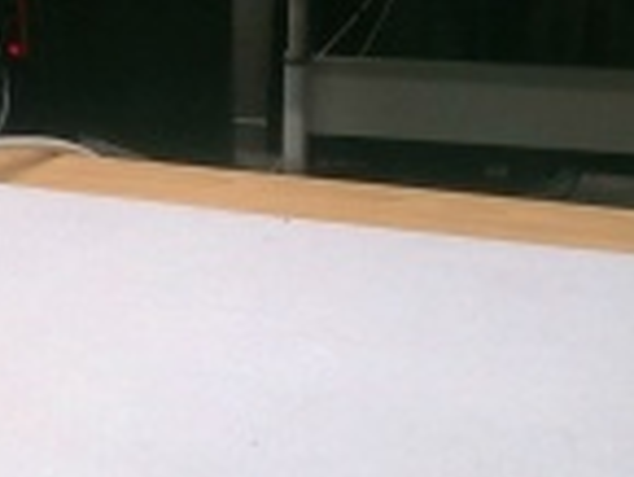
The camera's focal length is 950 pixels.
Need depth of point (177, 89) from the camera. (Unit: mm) 2050
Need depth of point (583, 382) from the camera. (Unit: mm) 320
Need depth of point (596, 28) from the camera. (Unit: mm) 2193
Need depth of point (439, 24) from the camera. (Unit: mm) 2258
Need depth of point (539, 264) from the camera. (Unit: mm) 398
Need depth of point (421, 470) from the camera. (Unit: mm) 275
